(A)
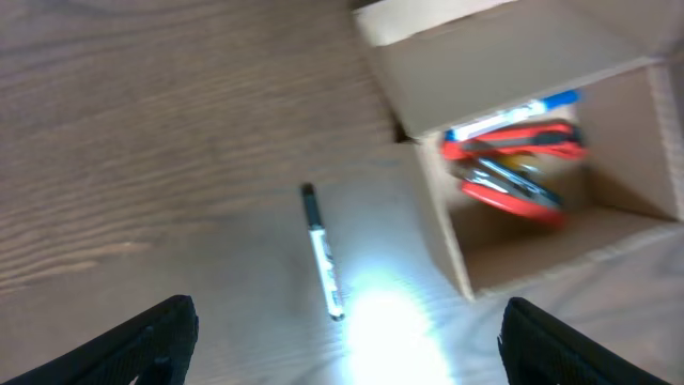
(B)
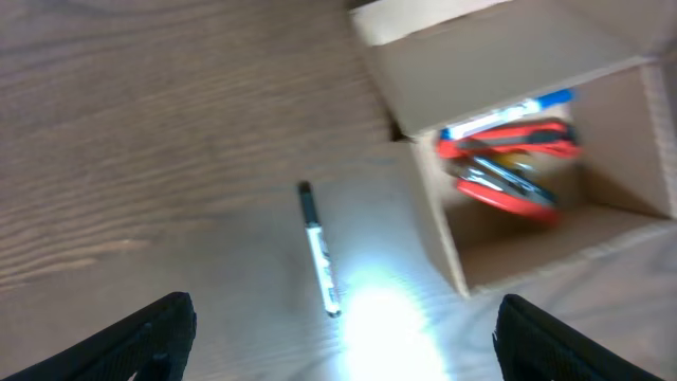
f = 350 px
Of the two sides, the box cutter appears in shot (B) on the right.
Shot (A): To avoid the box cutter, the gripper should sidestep left.
